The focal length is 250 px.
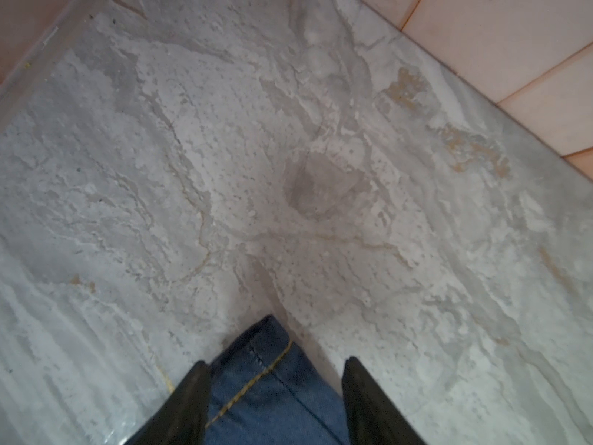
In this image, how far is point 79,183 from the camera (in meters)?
0.105

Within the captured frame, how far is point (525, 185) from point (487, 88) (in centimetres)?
5.1

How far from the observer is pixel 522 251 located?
0.430 feet

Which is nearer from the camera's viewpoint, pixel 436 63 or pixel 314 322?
pixel 314 322

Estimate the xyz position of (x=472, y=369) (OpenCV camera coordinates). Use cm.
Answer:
(8.1, 6.4, 12.2)

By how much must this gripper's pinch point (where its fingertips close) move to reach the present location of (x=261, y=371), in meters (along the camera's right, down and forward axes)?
(-0.007, 0.008, 0.016)

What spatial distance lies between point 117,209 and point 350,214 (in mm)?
107

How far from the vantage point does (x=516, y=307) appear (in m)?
0.128

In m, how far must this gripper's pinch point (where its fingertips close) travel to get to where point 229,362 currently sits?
0.026

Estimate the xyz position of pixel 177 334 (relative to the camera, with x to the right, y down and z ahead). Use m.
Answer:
(-0.053, 0.047, 0.105)

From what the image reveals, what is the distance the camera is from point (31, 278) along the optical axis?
9.9cm

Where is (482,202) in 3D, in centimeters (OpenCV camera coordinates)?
(9.0, -0.9, 13.0)

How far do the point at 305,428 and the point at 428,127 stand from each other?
0.472 feet

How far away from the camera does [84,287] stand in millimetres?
102

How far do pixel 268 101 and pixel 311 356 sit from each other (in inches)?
4.43

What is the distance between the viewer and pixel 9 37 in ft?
0.399

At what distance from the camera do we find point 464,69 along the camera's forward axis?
0.140m

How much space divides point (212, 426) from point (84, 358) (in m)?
0.063

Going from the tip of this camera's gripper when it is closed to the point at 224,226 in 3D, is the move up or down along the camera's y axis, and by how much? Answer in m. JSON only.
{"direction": "up", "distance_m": 0.052}

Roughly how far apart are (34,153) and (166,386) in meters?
0.115

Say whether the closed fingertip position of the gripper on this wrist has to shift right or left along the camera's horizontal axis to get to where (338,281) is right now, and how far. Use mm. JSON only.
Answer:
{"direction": "right", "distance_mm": 28}

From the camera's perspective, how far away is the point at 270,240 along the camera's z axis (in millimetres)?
114

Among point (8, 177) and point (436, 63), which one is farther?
point (436, 63)

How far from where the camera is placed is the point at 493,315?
0.126 metres
